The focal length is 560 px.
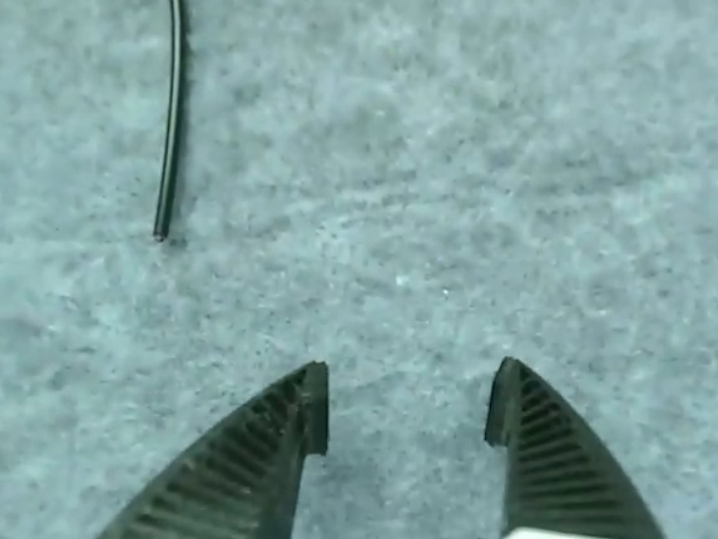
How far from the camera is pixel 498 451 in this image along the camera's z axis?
128mm

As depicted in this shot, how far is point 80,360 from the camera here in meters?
0.139

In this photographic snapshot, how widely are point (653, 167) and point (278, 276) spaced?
0.305ft

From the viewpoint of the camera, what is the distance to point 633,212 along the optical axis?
13.2 centimetres

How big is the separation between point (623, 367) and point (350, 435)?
65 mm

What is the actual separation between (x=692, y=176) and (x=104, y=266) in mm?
143

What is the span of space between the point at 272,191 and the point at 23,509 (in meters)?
0.097

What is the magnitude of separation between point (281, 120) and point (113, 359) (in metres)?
0.071

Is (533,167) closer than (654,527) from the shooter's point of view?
No

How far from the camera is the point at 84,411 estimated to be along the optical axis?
0.452 feet

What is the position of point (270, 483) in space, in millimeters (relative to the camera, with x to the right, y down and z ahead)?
(-14, 34, 90)

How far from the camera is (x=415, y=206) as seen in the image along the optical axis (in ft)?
0.447

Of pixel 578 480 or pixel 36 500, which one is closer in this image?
pixel 578 480

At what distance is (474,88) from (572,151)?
0.092 feet

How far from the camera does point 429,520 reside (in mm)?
128

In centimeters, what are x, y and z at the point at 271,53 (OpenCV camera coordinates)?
(-2.2, -5.4, 14.4)

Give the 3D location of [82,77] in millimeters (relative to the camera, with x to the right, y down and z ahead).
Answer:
(-70, -49, 147)

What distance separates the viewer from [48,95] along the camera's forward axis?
14.7cm

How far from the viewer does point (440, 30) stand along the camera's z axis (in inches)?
5.52

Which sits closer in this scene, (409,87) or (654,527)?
(654,527)

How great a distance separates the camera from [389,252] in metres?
0.136
